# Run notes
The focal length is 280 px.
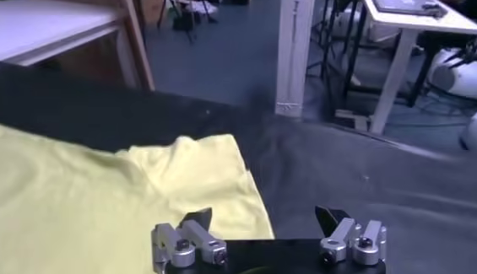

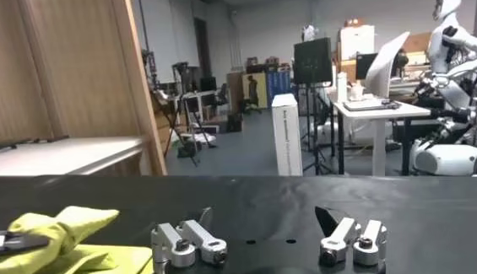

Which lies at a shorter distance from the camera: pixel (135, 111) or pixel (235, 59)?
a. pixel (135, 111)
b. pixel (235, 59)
a
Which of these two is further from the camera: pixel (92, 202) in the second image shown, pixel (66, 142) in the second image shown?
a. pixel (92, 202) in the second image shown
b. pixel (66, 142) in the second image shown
b
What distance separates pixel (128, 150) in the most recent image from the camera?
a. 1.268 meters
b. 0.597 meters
a
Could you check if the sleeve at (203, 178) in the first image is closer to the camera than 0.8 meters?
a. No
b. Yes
b
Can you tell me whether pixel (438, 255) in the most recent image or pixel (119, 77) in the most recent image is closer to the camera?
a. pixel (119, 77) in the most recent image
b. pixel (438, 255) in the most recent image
b
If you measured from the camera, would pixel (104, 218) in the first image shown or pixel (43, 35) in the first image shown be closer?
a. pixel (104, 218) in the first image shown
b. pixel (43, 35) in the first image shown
a
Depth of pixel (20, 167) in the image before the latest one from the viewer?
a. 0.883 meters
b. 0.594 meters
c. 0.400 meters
c
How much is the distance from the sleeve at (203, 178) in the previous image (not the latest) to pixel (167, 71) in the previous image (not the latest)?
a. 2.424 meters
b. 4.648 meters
a
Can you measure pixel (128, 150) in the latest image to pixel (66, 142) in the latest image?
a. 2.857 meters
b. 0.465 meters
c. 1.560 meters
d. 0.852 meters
b
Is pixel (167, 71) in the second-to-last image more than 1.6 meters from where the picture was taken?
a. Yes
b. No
a
